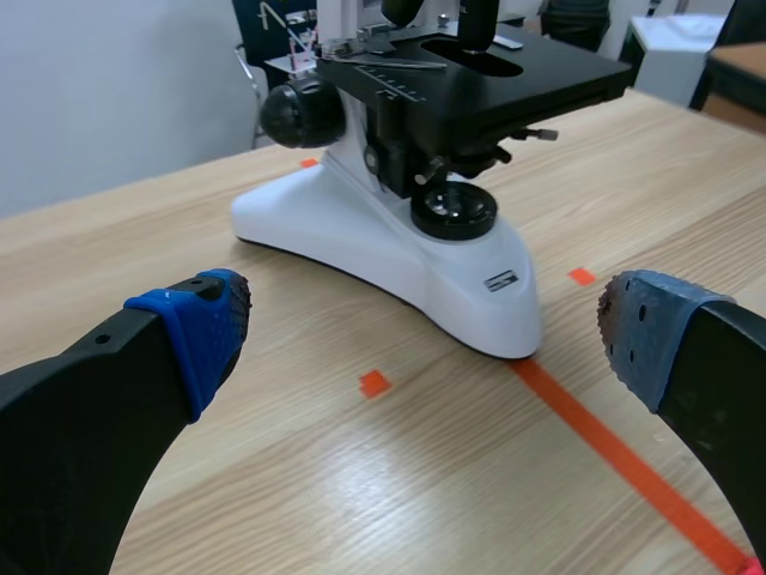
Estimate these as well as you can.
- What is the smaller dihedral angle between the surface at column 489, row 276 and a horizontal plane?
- ~25°
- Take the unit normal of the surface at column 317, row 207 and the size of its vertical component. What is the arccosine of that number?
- ~25°
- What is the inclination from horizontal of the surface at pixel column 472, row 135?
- ~89°
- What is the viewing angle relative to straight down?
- ~48°
